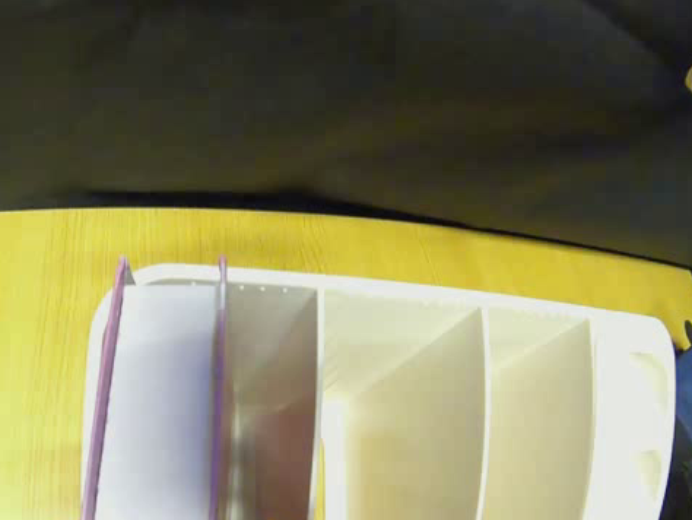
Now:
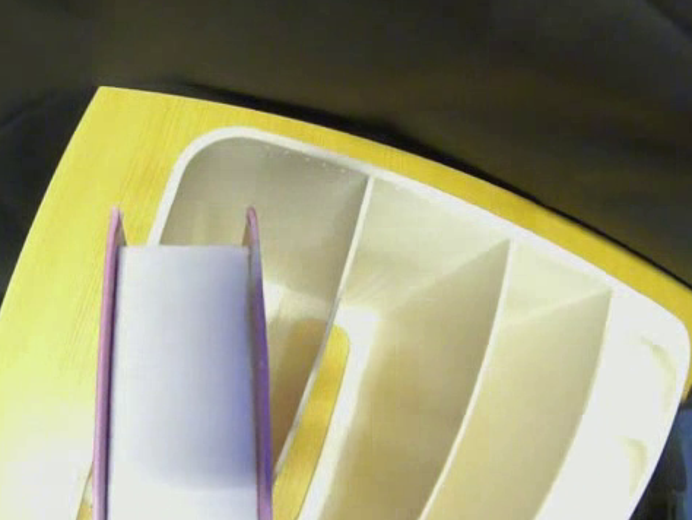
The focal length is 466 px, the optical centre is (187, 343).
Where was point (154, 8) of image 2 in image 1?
[28, 114]
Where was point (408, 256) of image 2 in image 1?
[375, 344]
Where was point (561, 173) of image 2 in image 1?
[488, 195]
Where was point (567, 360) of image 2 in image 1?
[564, 397]
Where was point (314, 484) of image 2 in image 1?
out of view
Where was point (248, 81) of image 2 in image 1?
[146, 177]
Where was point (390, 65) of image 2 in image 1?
[298, 130]
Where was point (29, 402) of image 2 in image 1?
out of view
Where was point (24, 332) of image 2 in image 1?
out of view
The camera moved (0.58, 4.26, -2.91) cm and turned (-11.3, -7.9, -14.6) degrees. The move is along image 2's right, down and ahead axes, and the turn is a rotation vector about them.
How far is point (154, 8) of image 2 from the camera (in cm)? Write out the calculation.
Match in image 1: (28, 114)
Lens distortion: too large to triangulate
Estimated depth ~ 23.0 cm
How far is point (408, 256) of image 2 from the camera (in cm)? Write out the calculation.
Match in image 1: (375, 344)
Lens distortion: too large to triangulate
Estimated depth ~ 24.9 cm
